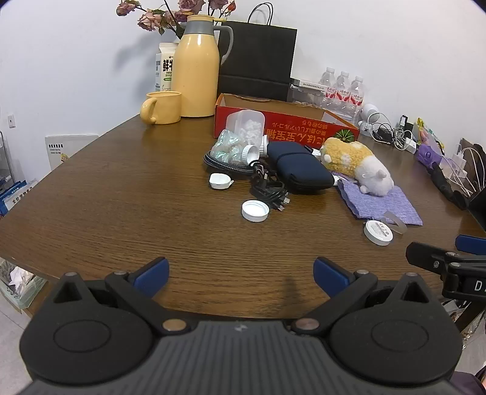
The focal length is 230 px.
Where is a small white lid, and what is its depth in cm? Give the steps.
Location: (254, 210)
Opposite edges: (241, 211), (269, 211)
Size in the image = 269 − 241 = 28 px
True size ≈ 3.1 cm
Distance = focal length × true size / size in the image = 230 × 3.1 / 28 = 25.5 cm
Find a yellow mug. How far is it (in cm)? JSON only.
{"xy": [161, 108], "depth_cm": 51.0}
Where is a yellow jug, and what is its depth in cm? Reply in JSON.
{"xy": [196, 56], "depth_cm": 51.3}
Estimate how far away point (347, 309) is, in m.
0.07
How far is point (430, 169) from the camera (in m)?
0.52
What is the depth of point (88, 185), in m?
0.27
